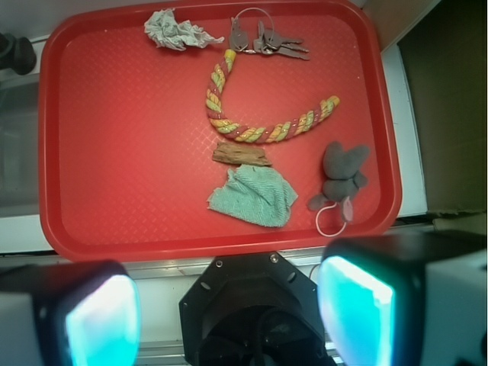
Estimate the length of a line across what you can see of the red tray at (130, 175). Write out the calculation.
Real span ≈ 40.5 cm
Opposite edges: (40, 139), (391, 115)
Span in the image = sqrt((391 - 40)^2 + (139 - 115)^2) = 352 px
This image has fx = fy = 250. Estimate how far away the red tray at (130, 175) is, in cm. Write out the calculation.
Depth = focal length * real span / span in the image = 250 * 40.5 / 352 = 28.8 cm
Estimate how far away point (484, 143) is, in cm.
22.2
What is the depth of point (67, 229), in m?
0.279
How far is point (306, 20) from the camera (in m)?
0.303
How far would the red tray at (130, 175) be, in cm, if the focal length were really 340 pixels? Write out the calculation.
Depth = focal length * real span / span in the image = 340 * 40.5 / 352 = 39.1 cm
